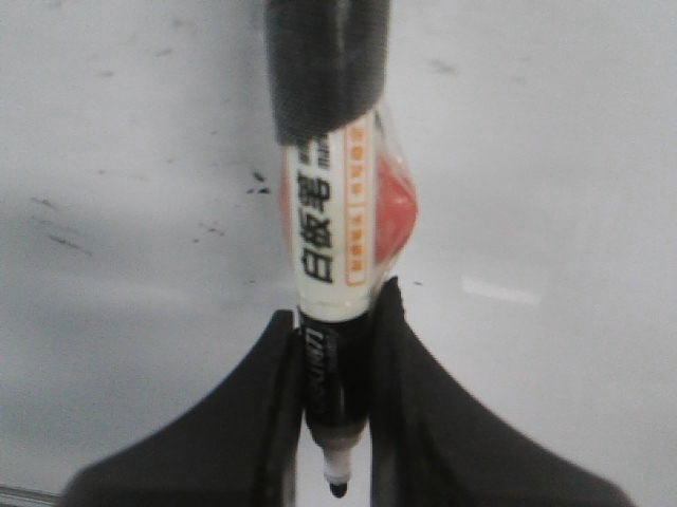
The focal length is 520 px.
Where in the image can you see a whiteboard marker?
(330,222)

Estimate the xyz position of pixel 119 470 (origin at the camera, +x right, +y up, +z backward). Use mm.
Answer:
(-26, -28, -61)

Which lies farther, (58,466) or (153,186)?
(58,466)

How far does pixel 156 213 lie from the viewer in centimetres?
14.6

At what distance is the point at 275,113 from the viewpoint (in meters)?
0.087

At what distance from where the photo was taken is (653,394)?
6.64 inches

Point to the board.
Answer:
(550, 158)

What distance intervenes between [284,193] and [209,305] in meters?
0.082

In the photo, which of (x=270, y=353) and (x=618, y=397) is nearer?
(x=270, y=353)

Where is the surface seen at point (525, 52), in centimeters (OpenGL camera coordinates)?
(4.1, 4.0, -11.7)

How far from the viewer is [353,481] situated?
198mm

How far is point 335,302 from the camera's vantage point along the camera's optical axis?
0.097m

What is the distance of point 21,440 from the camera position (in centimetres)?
20.8

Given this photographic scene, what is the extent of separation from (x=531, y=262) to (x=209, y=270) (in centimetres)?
9.3

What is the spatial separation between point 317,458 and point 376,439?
9.4 centimetres

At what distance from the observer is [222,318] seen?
165mm

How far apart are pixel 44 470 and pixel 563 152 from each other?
9.15 inches

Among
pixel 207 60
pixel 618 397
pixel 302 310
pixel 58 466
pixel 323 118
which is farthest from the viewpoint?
pixel 58 466

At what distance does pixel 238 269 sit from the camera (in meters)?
0.155
